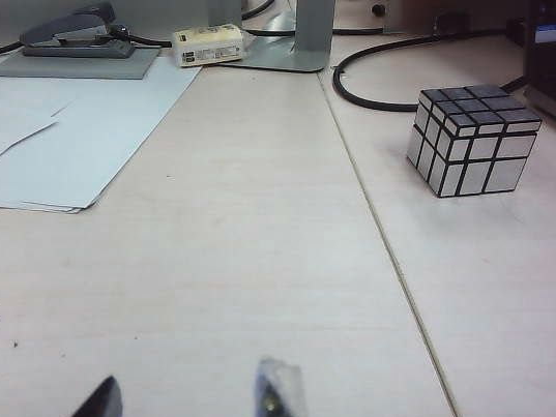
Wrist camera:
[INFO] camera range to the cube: 305 mm.
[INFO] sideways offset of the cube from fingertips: Right: 161 mm.
